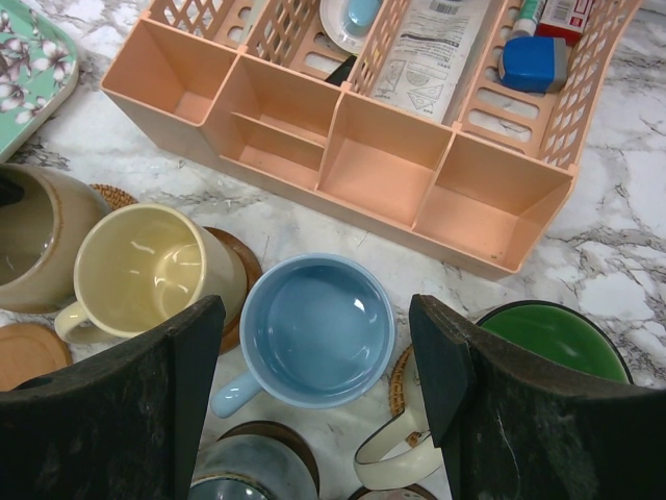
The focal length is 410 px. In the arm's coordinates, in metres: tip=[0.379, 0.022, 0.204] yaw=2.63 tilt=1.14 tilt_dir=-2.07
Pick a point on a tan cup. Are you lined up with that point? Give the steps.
Tan cup: pixel (60, 224)
Spot straight below the gripper: (330, 332)
Offset right in the image ≈ -0.167 m
Offset up in the image ≈ 0.063 m
Image right, in the arm's axes = (cos(yaw), sin(yaw)) = (cos(2.63), sin(2.63)) = (-0.872, 0.490)
Image up, in the arm's axes = (-sin(yaw), cos(yaw)) = (-0.490, -0.872)
Move = offset right × image right + offset up × image up = -0.167 × (-0.872, 0.490) + 0.063 × (-0.490, -0.872) = (0.115, -0.137) m
Target = tip + move = (0.379, 0.022) + (0.115, -0.137) = (0.494, -0.115) m
Length of the move = √(0.115² + (-0.137)²) = 0.179 m
Lined up (within 0.02 m)? 0.179 ≥ 0.02, so no
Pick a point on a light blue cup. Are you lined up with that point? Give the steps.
Light blue cup: pixel (317, 325)
Spot straight below the gripper: (330, 332)
Offset right in the image ≈ -0.010 m
Offset up in the image ≈ 0.005 m
Image right, in the arm's axes = (cos(yaw), sin(yaw)) = (cos(2.63), sin(2.63)) = (-0.872, 0.490)
Image up, in the arm's axes = (-sin(yaw), cos(yaw)) = (-0.490, -0.872)
Move = offset right × image right + offset up × image up = -0.010 × (-0.872, 0.490) + 0.005 × (-0.490, -0.872) = (0.006, -0.009) m
Target = tip + move = (0.379, 0.022) + (0.006, -0.009) = (0.385, 0.013) m
Length of the move = √(0.006² + (-0.009)²) = 0.011 m
Lined up (within 0.02 m)? 0.011 < 0.02, so yes
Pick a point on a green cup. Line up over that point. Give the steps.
Green cup: pixel (546, 328)
Spot straight below the gripper: (330, 332)
Offset right in the image ≈ 0.133 m
Offset up in the image ≈ -0.004 m
Image right, in the arm's axes = (cos(yaw), sin(yaw)) = (cos(2.63), sin(2.63)) = (-0.872, 0.490)
Image up, in the arm's axes = (-sin(yaw), cos(yaw)) = (-0.490, -0.872)
Move = offset right × image right + offset up × image up = 0.133 × (-0.872, 0.490) + (-0.004) × (-0.490, -0.872) = (-0.114, 0.069) m
Target = tip + move = (0.379, 0.022) + (-0.114, 0.069) = (0.265, 0.091) m
Length of the move = √((-0.114)² + 0.069²) = 0.133 m
Already lined up (within 0.02 m)? 0.133 ≥ 0.02, so no
